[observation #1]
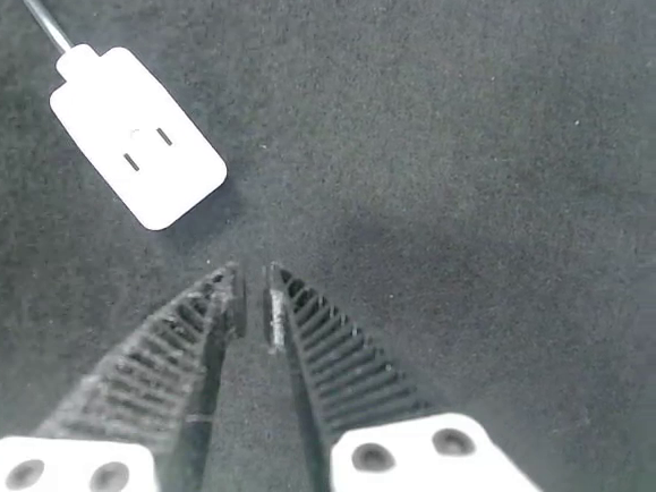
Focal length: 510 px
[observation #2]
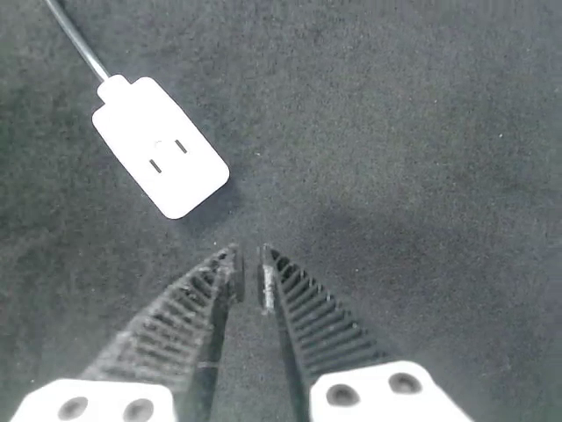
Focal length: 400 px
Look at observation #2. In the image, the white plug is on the left.
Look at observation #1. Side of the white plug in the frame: left.
